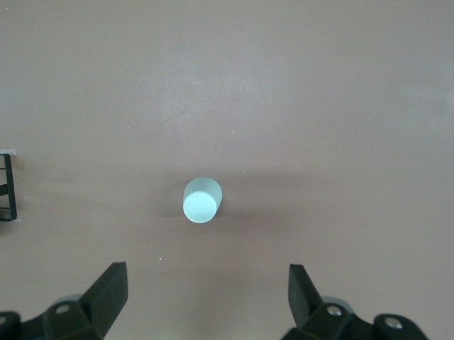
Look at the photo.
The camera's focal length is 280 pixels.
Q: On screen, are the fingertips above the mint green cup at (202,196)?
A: no
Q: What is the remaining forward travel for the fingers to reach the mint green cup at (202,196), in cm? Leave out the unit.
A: 28.9
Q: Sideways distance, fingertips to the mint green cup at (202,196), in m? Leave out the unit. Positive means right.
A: -0.030
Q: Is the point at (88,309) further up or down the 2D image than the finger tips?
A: down
